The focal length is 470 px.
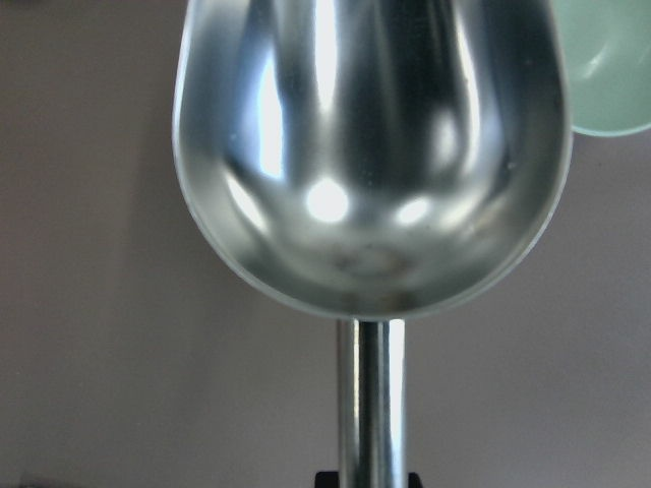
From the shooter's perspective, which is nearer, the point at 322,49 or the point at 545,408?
the point at 322,49

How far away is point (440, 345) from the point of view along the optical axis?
14.72 inches

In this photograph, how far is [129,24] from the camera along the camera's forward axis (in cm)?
28.7

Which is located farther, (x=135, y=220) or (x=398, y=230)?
(x=135, y=220)

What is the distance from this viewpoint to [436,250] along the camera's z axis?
0.127m

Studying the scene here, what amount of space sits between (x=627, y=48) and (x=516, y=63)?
23.2 centimetres

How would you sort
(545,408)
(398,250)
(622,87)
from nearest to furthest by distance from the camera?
(398,250)
(622,87)
(545,408)

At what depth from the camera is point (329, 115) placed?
0.129 metres

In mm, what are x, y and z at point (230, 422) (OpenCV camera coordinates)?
(-79, 148, 386)

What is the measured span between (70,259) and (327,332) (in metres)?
0.193

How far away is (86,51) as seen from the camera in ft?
0.952

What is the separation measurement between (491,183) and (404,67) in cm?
4.0

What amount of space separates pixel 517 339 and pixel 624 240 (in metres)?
0.109

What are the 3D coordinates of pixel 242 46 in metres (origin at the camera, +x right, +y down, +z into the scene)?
(-0.023, -0.053, 0.126)

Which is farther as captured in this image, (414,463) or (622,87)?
(414,463)

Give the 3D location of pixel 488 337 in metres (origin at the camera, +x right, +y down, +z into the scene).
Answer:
(0.129, 0.075, 0.374)

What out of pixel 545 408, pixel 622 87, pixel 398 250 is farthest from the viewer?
pixel 545 408

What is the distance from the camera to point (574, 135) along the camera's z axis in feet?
1.077

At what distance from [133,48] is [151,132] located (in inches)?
2.03

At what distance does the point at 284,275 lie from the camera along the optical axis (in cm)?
12.3

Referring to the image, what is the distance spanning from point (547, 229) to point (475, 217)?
0.251 meters

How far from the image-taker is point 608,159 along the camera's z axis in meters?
0.333

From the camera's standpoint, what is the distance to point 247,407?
0.382 meters
